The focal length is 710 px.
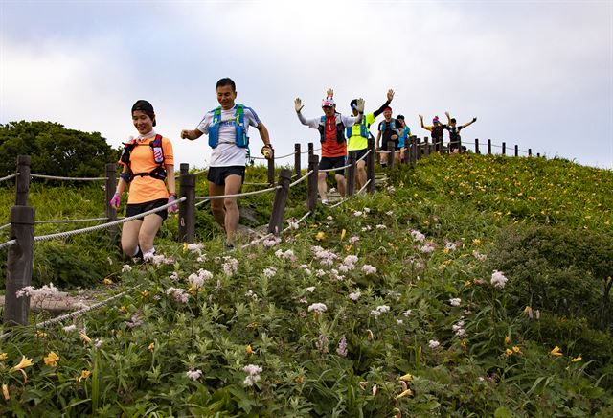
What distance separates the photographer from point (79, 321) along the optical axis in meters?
4.94

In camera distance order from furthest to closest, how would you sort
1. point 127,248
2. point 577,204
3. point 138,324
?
point 577,204 → point 127,248 → point 138,324

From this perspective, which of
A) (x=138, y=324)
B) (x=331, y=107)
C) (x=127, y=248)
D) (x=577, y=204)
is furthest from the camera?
(x=577, y=204)

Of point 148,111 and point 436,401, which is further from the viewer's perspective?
point 148,111

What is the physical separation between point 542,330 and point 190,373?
10.0ft

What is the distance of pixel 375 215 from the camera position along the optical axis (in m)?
11.4

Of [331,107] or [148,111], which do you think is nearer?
[148,111]

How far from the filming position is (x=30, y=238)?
14.9ft

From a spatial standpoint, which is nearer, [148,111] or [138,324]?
[138,324]

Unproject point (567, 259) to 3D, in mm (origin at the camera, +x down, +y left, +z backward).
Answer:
(425, -2208, -6023)

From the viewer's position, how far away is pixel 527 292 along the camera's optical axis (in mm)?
5996

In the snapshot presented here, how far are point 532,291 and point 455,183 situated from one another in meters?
12.1

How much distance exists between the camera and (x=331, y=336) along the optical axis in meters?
4.79

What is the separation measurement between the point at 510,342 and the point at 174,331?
8.50ft

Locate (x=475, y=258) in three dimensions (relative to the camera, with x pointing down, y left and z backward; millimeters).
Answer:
(503, -1723, -7258)

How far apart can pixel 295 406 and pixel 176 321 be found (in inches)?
55.2

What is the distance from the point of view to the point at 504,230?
716cm

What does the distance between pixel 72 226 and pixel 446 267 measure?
674cm

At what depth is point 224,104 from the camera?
850cm

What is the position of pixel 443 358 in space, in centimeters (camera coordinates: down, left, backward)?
(105, -97, -500)

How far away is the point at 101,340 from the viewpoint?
420 cm

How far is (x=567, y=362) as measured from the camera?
5348 mm

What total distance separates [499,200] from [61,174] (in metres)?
9.45
